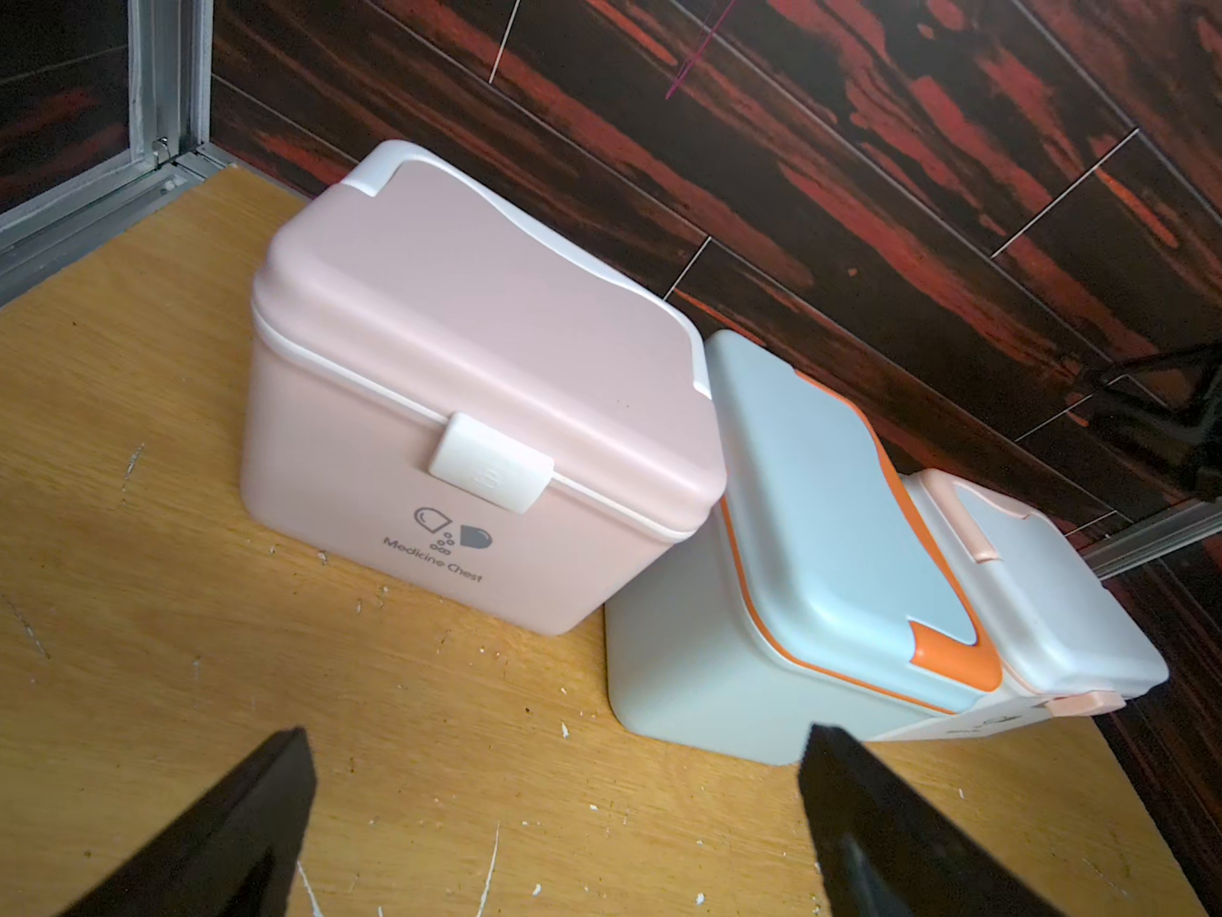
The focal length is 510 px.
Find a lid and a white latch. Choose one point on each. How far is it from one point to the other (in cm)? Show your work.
Lid: pixel (852, 594), depth ~ 23.0 cm
White latch: pixel (486, 463), depth ~ 21.1 cm
Offset across the image ~ 17.0 cm
Depth offset = 23.0 - 21.1 = 1.9 cm
Total distance = sqrt(offset across the image**2 + depth offset**2) = sqrt(17.0**2 + 1.9**2) = 17.1 cm
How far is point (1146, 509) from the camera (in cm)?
65.7
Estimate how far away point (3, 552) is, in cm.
22.1
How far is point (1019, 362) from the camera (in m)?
0.526
